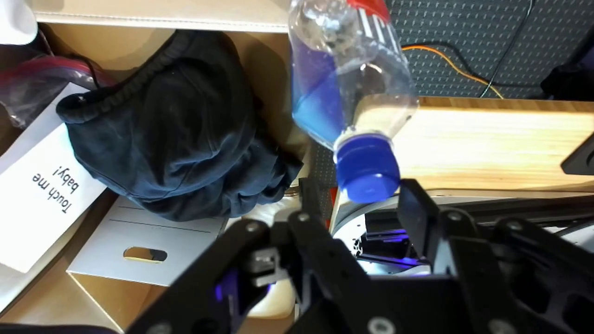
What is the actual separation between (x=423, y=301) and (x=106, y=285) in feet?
3.298

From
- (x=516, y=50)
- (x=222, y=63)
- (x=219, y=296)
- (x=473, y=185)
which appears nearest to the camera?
(x=219, y=296)

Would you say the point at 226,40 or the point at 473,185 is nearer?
the point at 473,185

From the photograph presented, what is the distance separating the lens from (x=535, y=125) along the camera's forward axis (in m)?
0.321

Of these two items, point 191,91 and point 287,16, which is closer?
point 287,16

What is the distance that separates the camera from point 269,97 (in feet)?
2.104

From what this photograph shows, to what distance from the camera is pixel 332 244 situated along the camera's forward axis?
102 millimetres

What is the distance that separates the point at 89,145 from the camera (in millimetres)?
587

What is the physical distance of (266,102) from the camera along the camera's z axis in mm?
647

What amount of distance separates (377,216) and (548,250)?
0.323 meters

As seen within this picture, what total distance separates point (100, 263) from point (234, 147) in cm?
48.9

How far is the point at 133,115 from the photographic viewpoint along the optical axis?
0.558 meters

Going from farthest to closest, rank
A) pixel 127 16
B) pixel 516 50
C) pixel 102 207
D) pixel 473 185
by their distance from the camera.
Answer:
1. pixel 516 50
2. pixel 102 207
3. pixel 473 185
4. pixel 127 16

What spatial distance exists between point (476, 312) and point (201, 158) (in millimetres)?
493

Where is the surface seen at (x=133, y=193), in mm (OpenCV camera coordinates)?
(-308, 48, 632)

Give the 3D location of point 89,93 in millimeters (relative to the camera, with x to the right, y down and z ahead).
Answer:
(-358, -128, 583)

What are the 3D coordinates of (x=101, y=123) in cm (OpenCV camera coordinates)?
(-32.6, -7.3, 56.3)

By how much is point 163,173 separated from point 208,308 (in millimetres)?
517

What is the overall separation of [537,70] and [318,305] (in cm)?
141.0

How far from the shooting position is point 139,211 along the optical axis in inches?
34.57

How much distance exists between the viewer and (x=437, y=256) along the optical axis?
0.122m

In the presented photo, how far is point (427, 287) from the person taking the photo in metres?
0.093

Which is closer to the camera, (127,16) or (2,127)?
(127,16)
